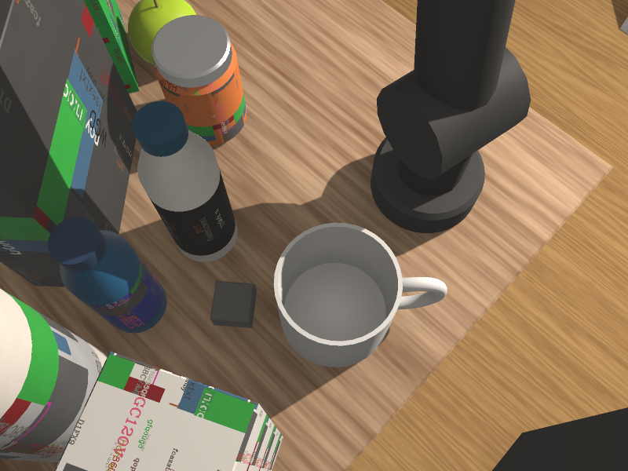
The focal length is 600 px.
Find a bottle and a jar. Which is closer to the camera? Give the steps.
Bottle: at (107, 275), depth ≈ 37.5 cm
Jar: at (201, 76), depth ≈ 44.4 cm
Comparison: 37.5 < 44.4
Closer to the camera: bottle
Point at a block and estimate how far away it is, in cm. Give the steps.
Position in the image: (233, 304)
Endpoints: (231, 326), (235, 282)
Apparent size = sqrt((235 - 231)^2 + (326 - 282)^2) = 44 px
Real size ≈ 3.3 cm
Distance = focal length * real size / apparent size = 600 * 3.3 / 44 = 45.0 cm
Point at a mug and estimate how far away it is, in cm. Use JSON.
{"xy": [343, 293], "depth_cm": 47.8}
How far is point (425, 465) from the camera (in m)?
1.255
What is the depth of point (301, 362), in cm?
46.1
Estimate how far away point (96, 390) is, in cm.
25.2
